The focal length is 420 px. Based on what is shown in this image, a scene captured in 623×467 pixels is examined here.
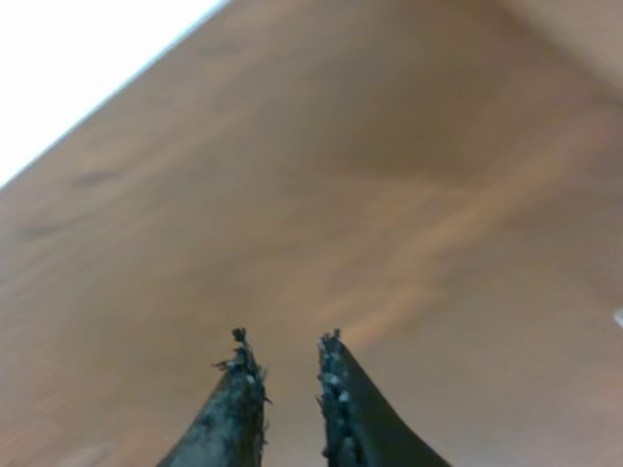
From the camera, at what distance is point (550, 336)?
0.26 meters

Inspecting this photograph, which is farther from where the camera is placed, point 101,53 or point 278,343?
point 101,53

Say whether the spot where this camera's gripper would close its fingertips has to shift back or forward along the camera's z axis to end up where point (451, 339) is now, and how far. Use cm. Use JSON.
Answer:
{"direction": "forward", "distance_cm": 18.1}

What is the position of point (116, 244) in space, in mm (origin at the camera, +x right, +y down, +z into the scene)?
(-175, 10, 362)

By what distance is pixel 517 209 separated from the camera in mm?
284

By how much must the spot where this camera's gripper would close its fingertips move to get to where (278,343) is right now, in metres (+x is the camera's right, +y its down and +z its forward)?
(-0.016, 0.045, 0.209)

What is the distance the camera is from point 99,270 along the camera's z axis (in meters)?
0.36

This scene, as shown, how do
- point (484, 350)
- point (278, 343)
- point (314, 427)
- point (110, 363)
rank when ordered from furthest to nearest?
point (110, 363) → point (278, 343) → point (484, 350) → point (314, 427)

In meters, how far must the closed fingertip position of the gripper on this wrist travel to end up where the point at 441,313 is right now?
0.21

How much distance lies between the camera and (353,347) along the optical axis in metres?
0.29

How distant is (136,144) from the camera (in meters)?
0.38

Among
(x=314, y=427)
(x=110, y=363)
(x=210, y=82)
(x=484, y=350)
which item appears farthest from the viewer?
(x=210, y=82)

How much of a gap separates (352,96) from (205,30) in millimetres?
171

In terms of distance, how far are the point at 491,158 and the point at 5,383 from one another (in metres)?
0.45

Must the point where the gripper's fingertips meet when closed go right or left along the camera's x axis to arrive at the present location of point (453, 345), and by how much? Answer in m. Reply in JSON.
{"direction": "right", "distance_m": 0.097}

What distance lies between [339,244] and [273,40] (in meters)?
0.20

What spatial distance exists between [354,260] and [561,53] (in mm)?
198

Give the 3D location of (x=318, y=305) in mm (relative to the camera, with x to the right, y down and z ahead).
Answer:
(4, 51, 303)

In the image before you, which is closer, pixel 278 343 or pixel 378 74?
pixel 278 343

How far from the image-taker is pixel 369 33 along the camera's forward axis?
34.7 centimetres

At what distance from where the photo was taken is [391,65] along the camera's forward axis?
0.33 meters

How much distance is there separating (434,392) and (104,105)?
0.39 m

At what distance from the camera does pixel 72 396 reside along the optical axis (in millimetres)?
337

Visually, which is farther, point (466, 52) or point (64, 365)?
point (64, 365)

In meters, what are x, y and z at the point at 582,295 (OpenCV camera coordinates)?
(0.160, 0.037, 0.263)

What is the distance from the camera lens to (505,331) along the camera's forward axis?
26.9cm

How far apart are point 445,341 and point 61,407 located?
0.31 meters
